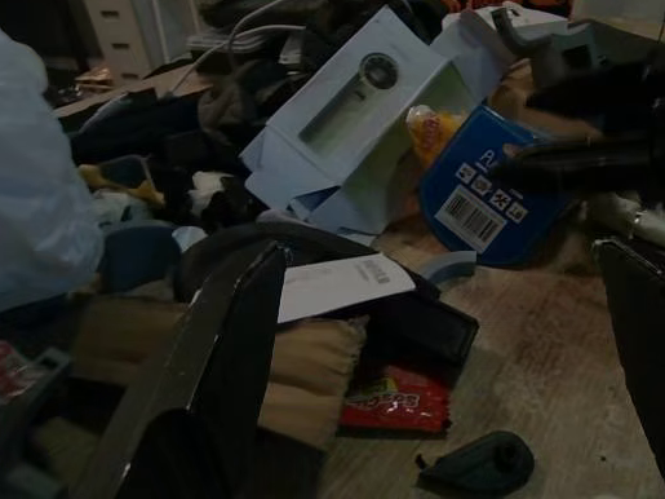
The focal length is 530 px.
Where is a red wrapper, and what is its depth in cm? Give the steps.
Location: (395, 401)
Edge pixels: (393, 430), (398, 367)
Span in the image = sqrt((398 - 393)^2 + (430 - 367)^2) = 63 px
Actual span: about 2.5 cm
Distance = focal length * actual span / span in the image = 530 * 2.5 / 63 = 21.0 cm
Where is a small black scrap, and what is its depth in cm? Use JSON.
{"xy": [477, 463], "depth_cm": 18.9}
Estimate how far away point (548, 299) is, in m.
0.271
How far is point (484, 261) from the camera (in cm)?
29.2
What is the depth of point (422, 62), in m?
0.334
